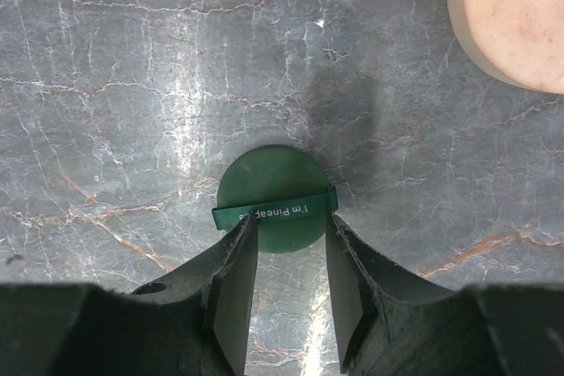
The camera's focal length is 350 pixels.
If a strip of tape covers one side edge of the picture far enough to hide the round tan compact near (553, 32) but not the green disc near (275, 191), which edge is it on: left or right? Right.
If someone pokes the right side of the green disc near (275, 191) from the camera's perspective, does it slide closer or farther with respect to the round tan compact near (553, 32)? Farther.
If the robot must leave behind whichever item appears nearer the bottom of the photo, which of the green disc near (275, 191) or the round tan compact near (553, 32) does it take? The round tan compact.
